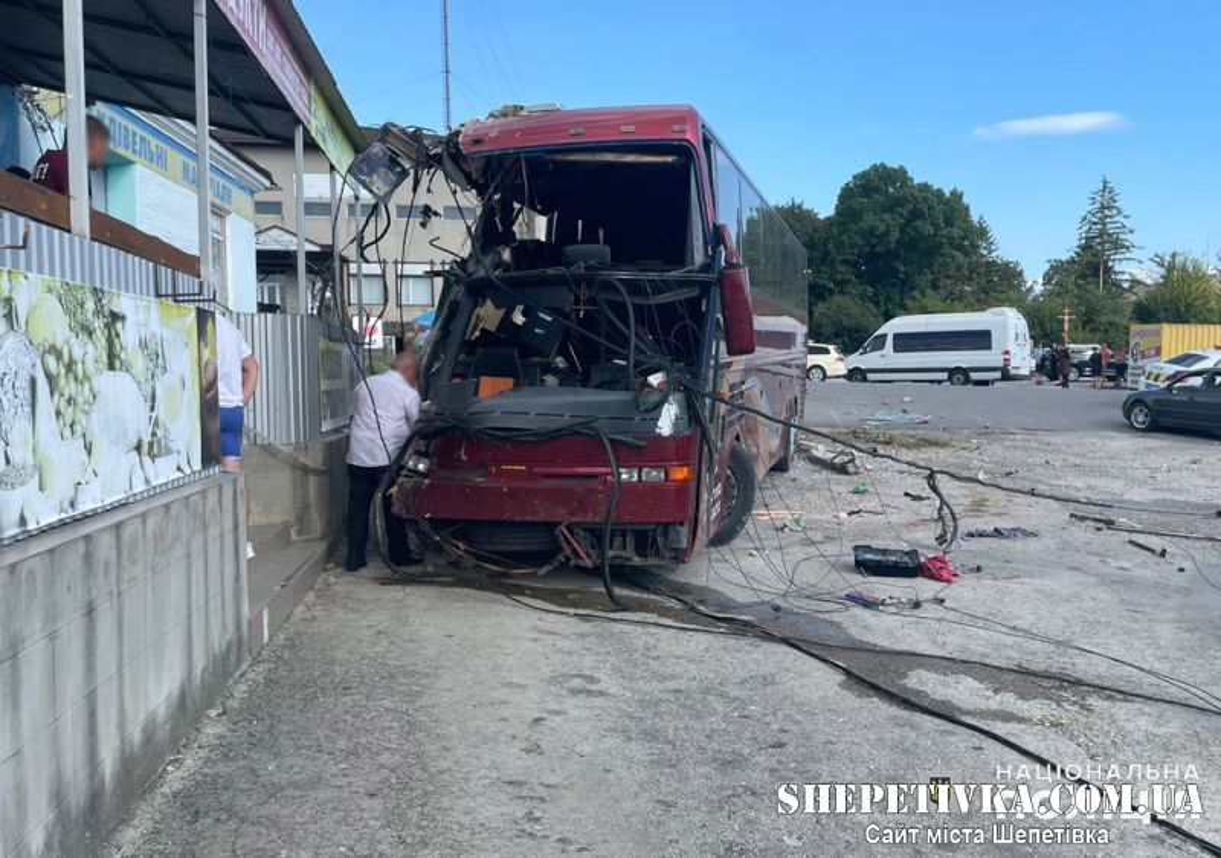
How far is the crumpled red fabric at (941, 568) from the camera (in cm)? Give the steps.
Endpoints: (920, 574), (958, 574)
Real size ≈ 29.4 cm
Size in pixels = 958 − 920 = 38 px
Focal length ≈ 1030 px
Distance = focal length × real size ÷ size in pixels = 1030 × 29.4 ÷ 38 = 796.9 cm
